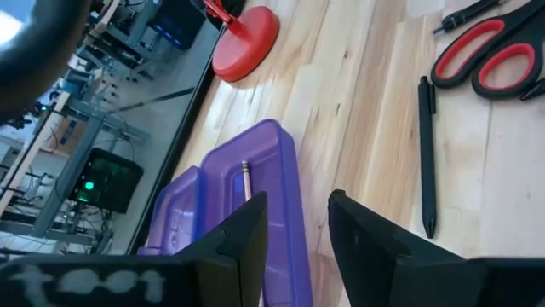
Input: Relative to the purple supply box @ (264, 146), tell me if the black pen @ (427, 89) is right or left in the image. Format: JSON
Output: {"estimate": "right"}
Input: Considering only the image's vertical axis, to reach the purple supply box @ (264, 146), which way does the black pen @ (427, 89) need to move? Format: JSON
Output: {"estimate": "down"}
